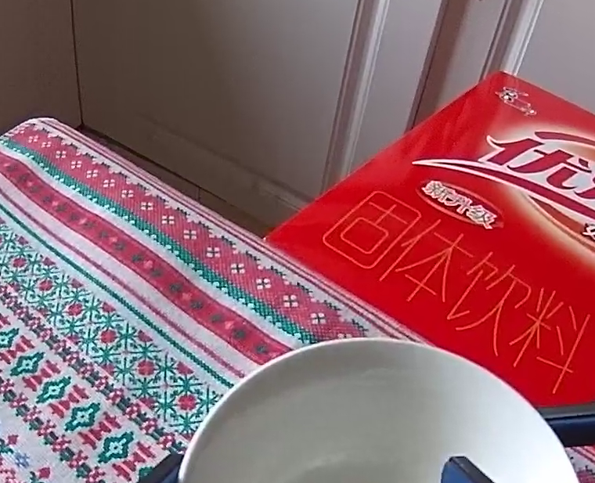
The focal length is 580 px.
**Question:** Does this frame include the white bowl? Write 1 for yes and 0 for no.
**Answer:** 1

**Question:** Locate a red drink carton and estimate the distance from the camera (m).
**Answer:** (563, 273), 0.31 m

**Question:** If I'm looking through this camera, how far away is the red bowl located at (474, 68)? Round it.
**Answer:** I can't find the red bowl in this picture.

